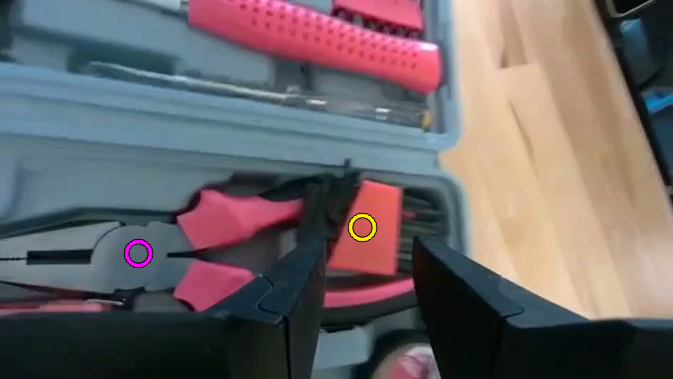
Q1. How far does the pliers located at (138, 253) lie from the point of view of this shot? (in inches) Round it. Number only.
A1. 5

